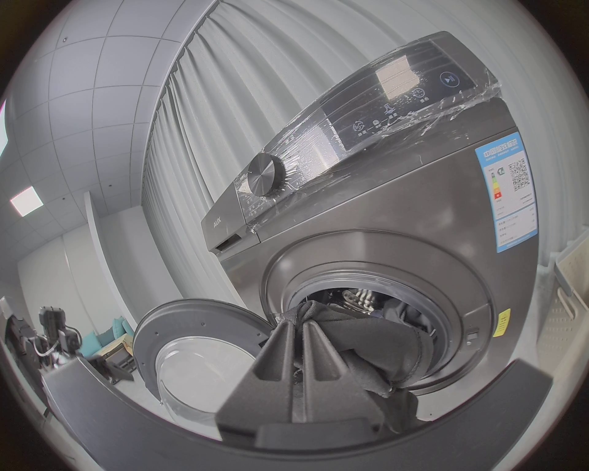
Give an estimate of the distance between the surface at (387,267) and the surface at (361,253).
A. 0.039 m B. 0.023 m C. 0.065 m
A.
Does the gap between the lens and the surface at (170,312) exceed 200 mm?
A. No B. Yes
B.
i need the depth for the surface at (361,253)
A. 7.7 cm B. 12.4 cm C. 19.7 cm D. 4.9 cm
C.
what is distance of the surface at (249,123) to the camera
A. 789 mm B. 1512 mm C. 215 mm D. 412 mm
A.
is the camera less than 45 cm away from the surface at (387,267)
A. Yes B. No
A.
